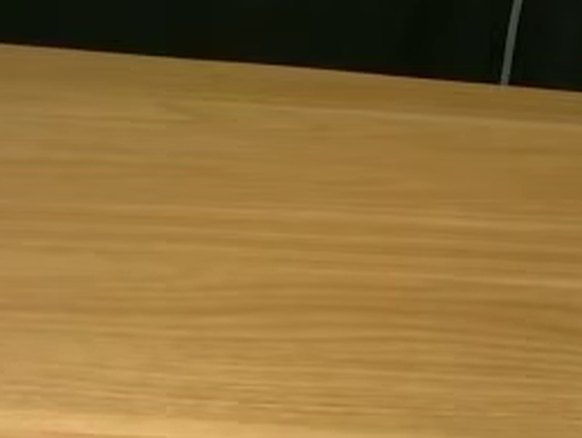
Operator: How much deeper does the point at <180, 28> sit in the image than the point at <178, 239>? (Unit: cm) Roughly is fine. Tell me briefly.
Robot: In this image, the point at <180, 28> is behind the point at <178, 239> by roughly 30 cm.
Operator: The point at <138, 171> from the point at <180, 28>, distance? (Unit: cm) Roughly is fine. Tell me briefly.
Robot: The Euclidean distance from the point at <138, 171> to the point at <180, 28> measures 28 cm.
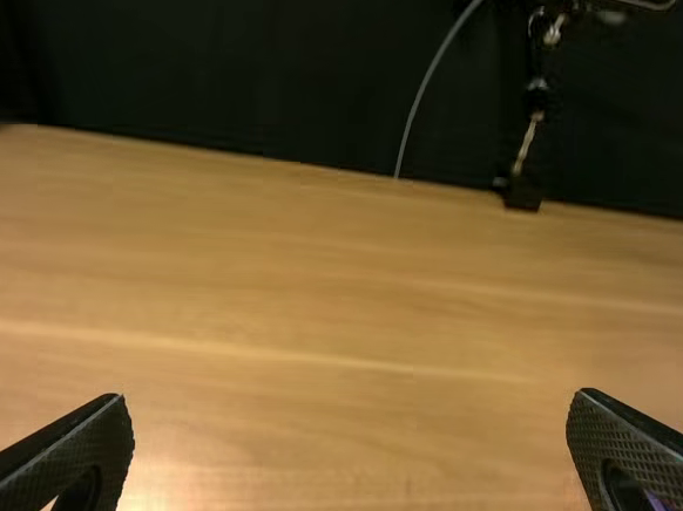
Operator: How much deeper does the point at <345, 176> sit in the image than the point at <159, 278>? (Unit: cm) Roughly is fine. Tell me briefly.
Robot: In this image, the point at <345, 176> is behind the point at <159, 278> by roughly 24 cm.
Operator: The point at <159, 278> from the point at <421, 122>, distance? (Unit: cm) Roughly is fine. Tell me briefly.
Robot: The Euclidean distance from the point at <159, 278> to the point at <421, 122> measures 47 cm.
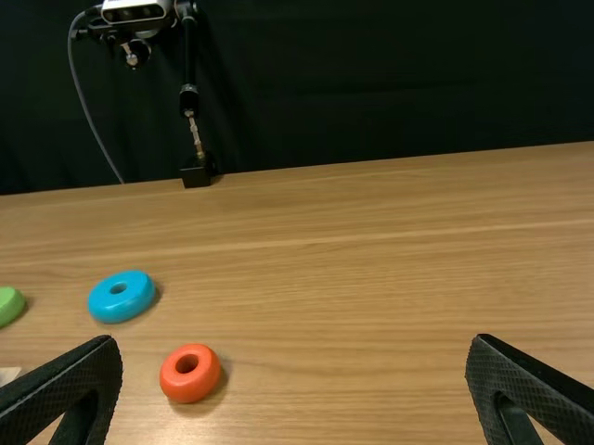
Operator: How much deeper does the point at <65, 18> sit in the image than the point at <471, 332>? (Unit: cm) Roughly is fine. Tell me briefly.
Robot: In this image, the point at <65, 18> is behind the point at <471, 332> by roughly 36 cm.
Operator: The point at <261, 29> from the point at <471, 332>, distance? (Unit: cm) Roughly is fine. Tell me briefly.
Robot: The Euclidean distance from the point at <261, 29> to the point at <471, 332> measures 59 cm.
